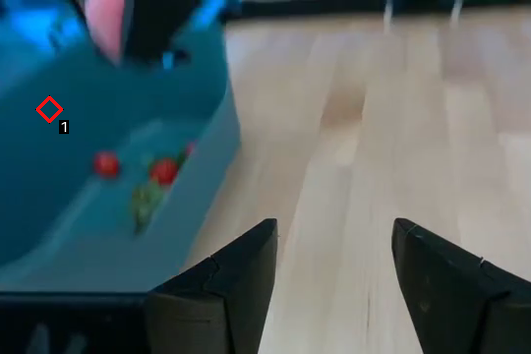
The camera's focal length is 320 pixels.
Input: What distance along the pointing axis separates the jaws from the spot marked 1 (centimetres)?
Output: 22 centimeters
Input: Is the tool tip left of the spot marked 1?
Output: No
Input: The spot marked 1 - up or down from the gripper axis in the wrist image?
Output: Up
